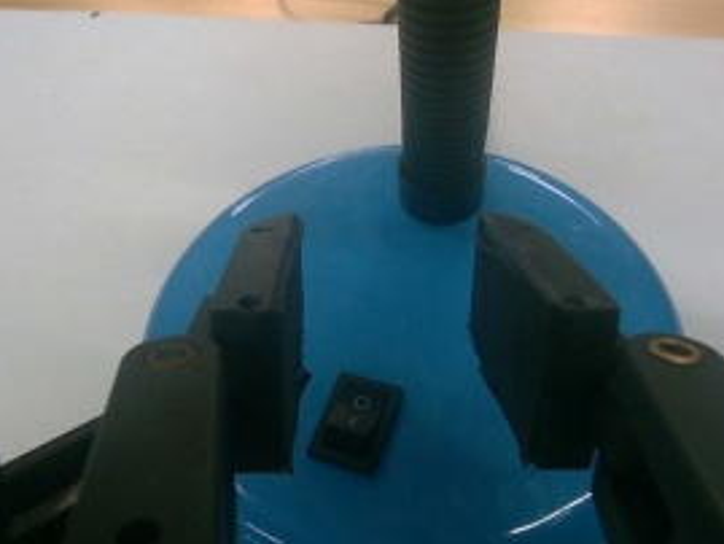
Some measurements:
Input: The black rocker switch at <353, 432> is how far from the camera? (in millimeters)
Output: roughly 127 millimeters
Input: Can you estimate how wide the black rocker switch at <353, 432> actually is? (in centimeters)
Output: roughly 1.4 centimeters
